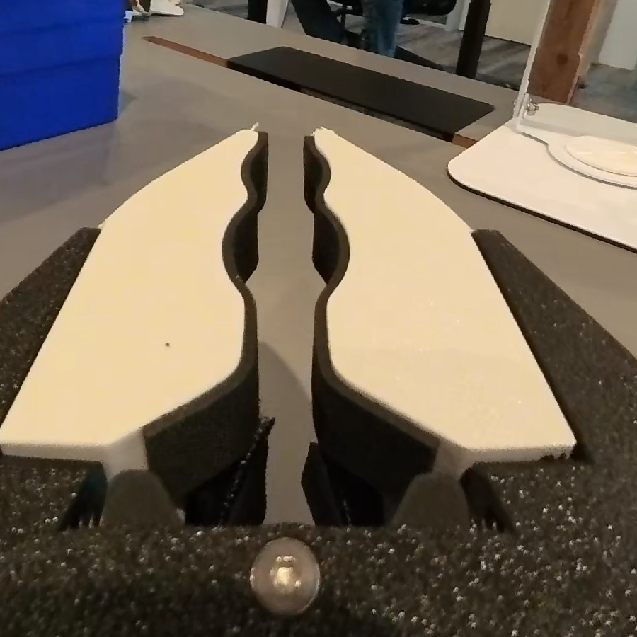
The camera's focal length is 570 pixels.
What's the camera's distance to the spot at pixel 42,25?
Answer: Depth: 30.5 cm.
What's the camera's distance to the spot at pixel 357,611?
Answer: Depth: 5.4 cm.
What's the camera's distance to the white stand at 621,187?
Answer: Depth: 38.1 cm.
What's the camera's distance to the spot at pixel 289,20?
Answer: Depth: 331.8 cm.
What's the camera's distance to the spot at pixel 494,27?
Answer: Depth: 362.0 cm.
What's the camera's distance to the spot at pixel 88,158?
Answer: Depth: 34.6 cm.
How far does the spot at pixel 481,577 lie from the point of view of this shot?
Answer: Roughly 5.6 cm.
